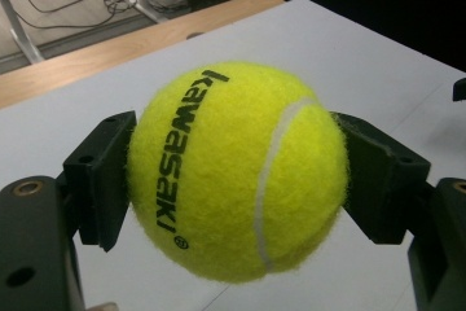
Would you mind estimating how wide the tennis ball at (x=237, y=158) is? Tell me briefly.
For the tennis ball at (x=237, y=158), the width is 6.4 centimeters.
